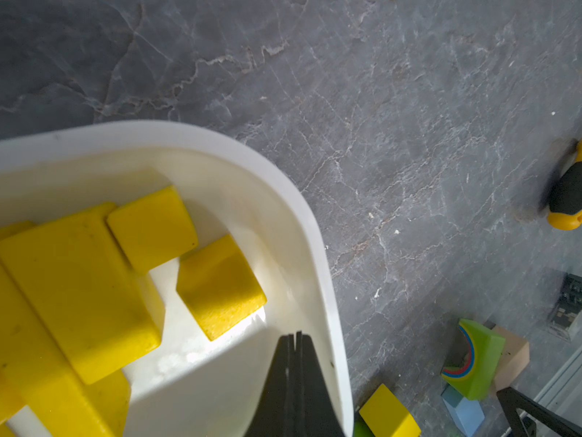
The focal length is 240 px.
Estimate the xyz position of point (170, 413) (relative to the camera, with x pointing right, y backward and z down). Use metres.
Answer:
(-0.067, -0.137, 0.101)

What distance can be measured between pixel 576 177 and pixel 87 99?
16.33 inches

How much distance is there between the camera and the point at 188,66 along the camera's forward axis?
0.370ft

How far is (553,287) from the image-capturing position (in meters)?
0.32

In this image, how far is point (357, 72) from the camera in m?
0.15

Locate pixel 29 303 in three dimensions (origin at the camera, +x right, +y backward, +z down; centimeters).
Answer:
(-8.7, -8.2, 2.7)

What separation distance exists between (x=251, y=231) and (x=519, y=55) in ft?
0.89

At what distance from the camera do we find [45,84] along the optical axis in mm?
96

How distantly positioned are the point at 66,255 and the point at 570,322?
0.51 metres

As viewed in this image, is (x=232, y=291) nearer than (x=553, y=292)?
Yes

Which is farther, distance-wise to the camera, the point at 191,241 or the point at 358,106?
the point at 358,106

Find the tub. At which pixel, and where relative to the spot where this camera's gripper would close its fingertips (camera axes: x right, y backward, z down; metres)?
[279, 181], offset (-0.004, 0.023, -0.059)

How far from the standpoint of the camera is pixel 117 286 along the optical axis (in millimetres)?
91

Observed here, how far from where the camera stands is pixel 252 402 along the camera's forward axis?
0.15 metres

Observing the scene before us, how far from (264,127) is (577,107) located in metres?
0.36

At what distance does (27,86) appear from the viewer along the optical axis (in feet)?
0.31

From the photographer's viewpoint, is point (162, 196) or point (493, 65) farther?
point (493, 65)

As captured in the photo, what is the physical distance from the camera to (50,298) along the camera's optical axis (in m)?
0.08
